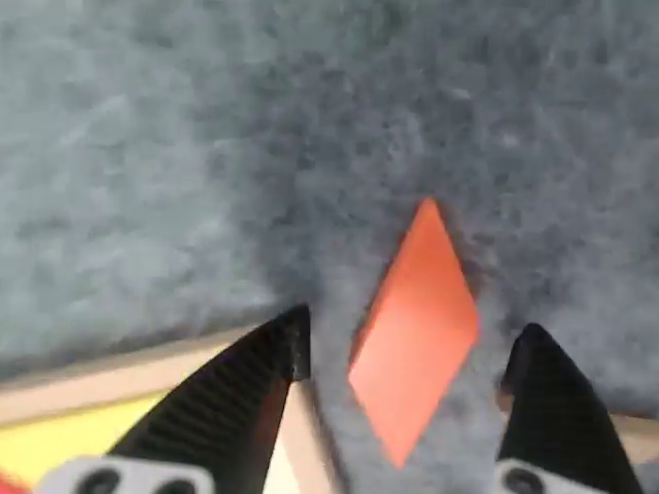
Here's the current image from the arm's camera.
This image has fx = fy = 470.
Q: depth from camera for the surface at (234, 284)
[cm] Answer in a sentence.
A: The distance between the lens and the surface at (234, 284) is 12.3cm.
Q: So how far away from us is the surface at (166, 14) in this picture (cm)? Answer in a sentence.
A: The surface at (166, 14) has a depth from the camera of 10.2cm.
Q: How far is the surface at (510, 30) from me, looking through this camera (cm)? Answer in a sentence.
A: The distance between the lens and the surface at (510, 30) is 9.6cm.
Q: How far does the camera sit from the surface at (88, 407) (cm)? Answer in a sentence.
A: Measured from the camera, the surface at (88, 407) is 13.1cm away.
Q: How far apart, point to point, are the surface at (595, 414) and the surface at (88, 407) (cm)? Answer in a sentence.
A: The real-world distance between the surface at (595, 414) and the surface at (88, 407) is approximately 12.5cm.
